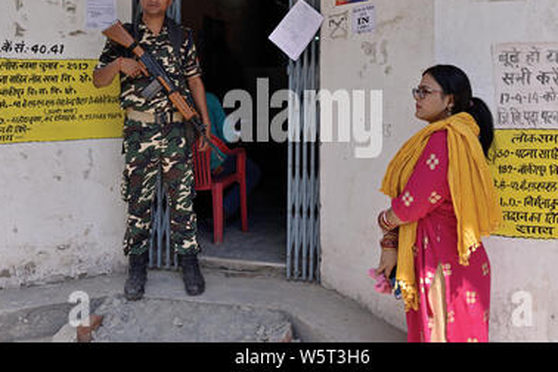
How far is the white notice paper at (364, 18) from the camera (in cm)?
309.6
